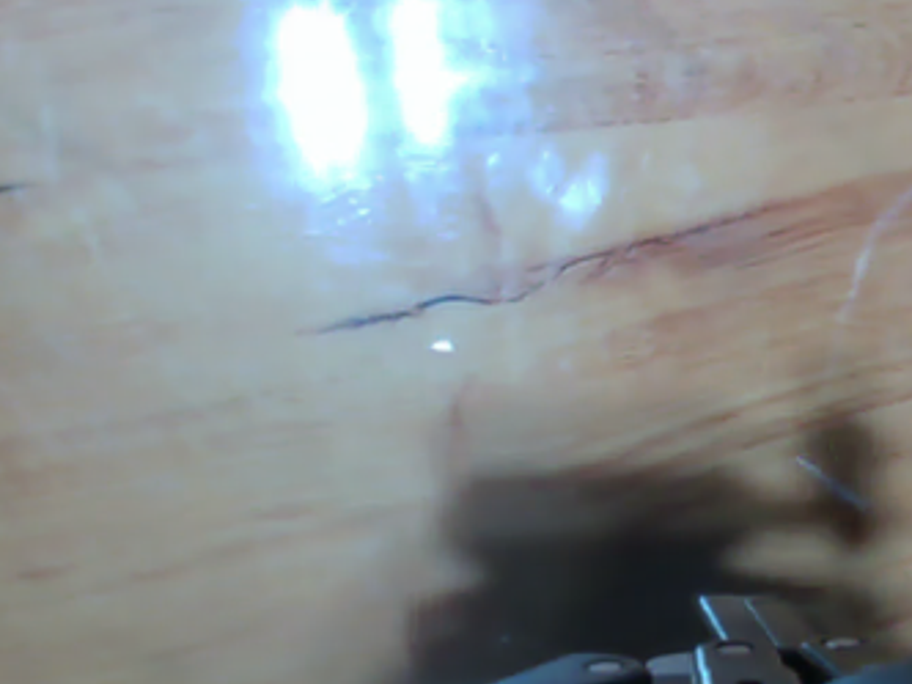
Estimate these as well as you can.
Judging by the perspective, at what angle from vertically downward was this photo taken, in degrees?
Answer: 5
